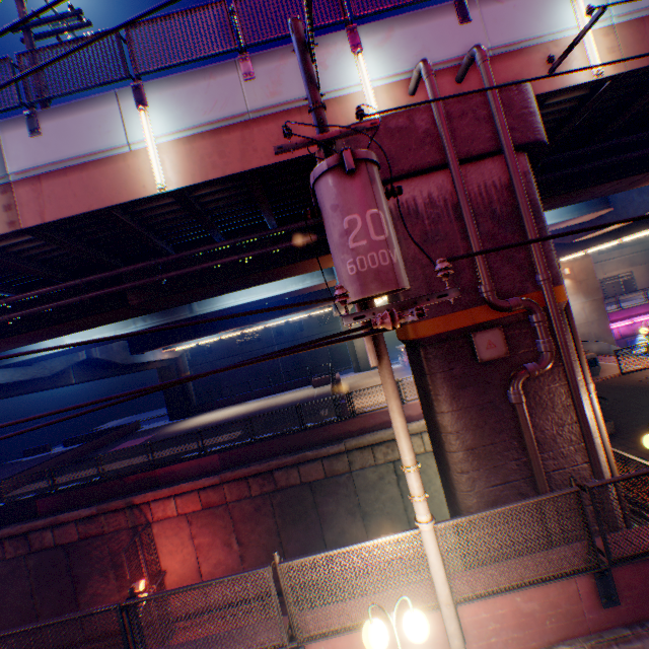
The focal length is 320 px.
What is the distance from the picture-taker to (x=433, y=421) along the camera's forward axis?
22.4 feet

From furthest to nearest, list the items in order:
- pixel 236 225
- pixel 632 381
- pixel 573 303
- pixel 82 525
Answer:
pixel 573 303
pixel 82 525
pixel 632 381
pixel 236 225

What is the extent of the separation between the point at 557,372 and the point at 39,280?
14.9m

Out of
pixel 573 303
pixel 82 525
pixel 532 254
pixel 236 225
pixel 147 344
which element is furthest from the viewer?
pixel 147 344

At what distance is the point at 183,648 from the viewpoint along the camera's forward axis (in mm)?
4703

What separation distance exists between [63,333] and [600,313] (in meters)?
31.9

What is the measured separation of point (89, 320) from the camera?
37.3 ft

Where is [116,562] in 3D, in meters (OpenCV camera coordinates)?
(-9.88, 11.28, 15.39)

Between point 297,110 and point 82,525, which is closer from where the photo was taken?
point 297,110

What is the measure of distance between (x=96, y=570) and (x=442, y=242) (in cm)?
2073

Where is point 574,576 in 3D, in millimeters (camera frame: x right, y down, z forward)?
(3722, 3752, 4832)

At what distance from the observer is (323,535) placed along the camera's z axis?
1530 cm

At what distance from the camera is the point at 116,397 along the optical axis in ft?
8.79

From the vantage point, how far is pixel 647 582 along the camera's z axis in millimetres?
4812

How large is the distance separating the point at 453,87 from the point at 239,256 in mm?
7124

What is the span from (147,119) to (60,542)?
1904 cm

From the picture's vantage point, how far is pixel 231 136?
735 cm

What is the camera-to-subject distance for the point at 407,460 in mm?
4629

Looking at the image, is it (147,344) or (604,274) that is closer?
(147,344)

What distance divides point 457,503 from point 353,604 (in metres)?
2.77

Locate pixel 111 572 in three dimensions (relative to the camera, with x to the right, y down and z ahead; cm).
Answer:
(-1012, 1175, 1538)

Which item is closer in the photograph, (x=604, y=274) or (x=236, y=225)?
(x=236, y=225)

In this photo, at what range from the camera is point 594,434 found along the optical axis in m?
6.41
